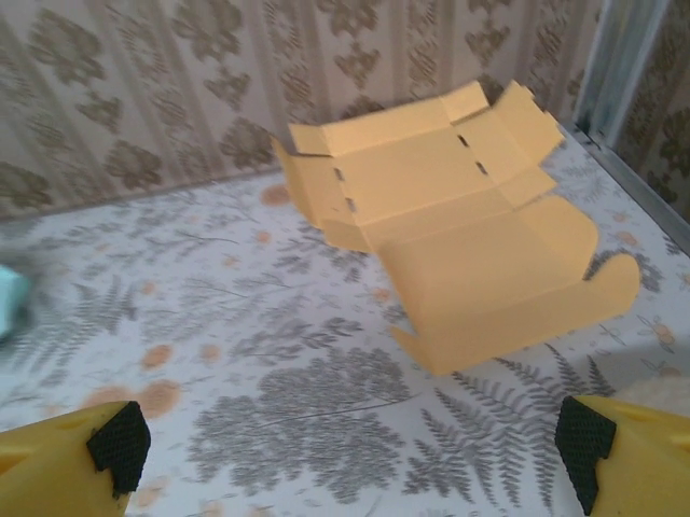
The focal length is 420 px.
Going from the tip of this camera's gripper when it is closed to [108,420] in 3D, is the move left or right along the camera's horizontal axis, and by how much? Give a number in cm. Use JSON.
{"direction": "left", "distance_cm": 4.7}

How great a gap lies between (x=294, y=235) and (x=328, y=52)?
7.79 inches

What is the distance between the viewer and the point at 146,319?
14.55 inches

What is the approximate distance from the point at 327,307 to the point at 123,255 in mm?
231

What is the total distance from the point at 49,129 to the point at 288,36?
0.286m

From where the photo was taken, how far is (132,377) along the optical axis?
33.0 cm

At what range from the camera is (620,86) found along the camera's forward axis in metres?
0.467

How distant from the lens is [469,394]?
287 millimetres

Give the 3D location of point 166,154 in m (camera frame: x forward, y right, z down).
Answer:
(0.501, -0.217, -0.124)

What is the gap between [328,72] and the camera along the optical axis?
456 mm

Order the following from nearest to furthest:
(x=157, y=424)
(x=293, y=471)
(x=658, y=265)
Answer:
1. (x=293, y=471)
2. (x=157, y=424)
3. (x=658, y=265)

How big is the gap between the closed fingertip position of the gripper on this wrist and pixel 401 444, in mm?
200

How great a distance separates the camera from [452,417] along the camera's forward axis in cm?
27.8

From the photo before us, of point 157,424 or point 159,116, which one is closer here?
point 157,424

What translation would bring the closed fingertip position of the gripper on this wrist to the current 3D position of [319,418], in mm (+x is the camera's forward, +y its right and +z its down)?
(196, -21, 75)

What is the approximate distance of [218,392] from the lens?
31.2cm

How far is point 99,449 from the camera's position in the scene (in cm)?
7.7

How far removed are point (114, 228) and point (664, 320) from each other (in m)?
0.522

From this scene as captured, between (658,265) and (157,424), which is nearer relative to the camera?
(157,424)

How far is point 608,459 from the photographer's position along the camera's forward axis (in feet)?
0.255

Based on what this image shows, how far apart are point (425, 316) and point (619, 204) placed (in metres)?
0.229

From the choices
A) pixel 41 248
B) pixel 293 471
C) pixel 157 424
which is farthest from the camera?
pixel 41 248

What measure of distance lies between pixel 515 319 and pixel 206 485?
24.1cm

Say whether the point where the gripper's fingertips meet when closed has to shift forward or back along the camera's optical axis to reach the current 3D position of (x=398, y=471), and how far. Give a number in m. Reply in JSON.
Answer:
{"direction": "forward", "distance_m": 0.167}

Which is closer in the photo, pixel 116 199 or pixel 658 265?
pixel 658 265

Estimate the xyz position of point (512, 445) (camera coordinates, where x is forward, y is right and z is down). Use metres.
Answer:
(0.261, 0.103, 0.117)

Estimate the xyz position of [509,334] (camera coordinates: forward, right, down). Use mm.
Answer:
(303, 117, 55)
